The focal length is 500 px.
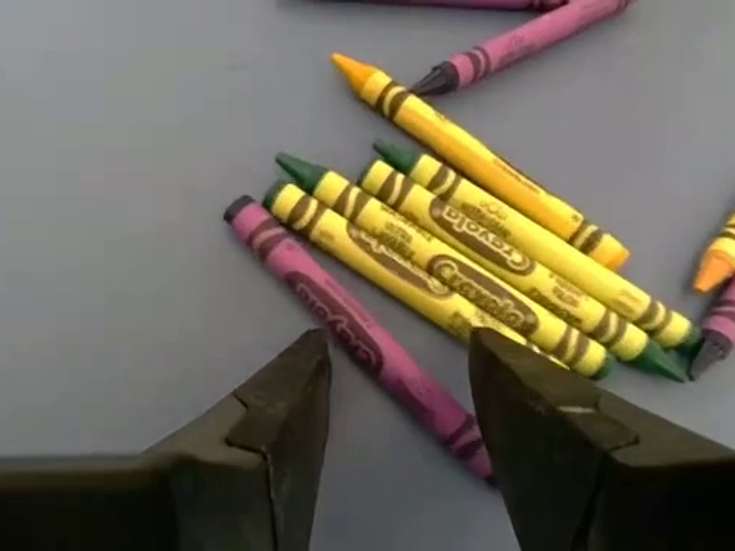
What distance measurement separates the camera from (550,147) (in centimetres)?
14.1

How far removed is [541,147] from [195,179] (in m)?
0.09

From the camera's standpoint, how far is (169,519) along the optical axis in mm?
36

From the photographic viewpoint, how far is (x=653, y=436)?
0.06 metres

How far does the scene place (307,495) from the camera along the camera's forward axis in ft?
0.28

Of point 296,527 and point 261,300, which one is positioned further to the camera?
point 261,300

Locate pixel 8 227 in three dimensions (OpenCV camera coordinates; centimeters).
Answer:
(-7.8, -1.0, 10.4)

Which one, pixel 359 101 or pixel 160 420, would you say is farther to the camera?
pixel 359 101

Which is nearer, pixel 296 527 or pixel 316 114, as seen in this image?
pixel 296 527

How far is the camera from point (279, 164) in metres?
0.12

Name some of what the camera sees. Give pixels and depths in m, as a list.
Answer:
- purple crayon (357, 340): 0.108 m

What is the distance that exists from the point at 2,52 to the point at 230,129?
5.9 cm

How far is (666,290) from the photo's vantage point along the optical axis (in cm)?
13.2

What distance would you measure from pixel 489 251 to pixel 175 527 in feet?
0.31

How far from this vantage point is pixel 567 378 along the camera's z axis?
0.08 meters

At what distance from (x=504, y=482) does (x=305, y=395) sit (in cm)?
3.9

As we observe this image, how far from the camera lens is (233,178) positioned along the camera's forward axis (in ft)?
0.39

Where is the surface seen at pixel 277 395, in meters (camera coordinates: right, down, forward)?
(-0.013, 0.018, 0.074)
